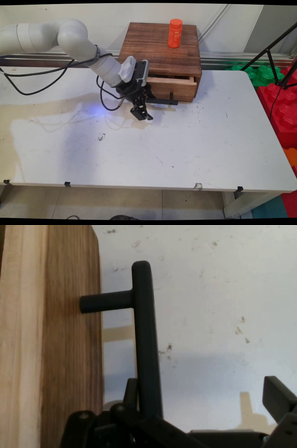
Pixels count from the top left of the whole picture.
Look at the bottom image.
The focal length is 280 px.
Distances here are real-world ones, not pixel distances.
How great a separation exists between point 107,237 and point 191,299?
0.12 metres

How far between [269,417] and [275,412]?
0.270ft

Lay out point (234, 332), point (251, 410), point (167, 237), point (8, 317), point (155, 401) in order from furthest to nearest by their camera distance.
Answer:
point (167, 237)
point (234, 332)
point (251, 410)
point (155, 401)
point (8, 317)

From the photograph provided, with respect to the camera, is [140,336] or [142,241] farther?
[142,241]

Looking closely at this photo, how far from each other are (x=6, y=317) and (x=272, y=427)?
8.15 inches

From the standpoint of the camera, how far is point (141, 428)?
10.8 cm

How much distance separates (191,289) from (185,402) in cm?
10.9

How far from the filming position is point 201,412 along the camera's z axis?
24.0 centimetres

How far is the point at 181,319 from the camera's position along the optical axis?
0.27 meters

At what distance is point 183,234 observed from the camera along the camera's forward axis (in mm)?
298

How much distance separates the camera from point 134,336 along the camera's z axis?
0.890 ft

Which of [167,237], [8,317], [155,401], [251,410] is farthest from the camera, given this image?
[167,237]

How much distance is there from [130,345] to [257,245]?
0.16 metres

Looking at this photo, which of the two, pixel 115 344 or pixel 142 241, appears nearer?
pixel 115 344

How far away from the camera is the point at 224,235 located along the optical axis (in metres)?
0.29

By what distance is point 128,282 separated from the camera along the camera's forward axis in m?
0.29

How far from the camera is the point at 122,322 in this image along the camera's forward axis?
0.28 m

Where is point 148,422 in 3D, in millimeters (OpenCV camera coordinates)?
(0, 34, 111)

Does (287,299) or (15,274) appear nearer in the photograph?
(15,274)

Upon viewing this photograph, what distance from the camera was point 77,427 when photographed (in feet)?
0.37

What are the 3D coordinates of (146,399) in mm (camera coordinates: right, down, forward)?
(-1, 38, 169)

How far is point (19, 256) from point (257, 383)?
0.657 ft

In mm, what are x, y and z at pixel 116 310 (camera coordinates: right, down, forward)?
(-33, -26, 284)
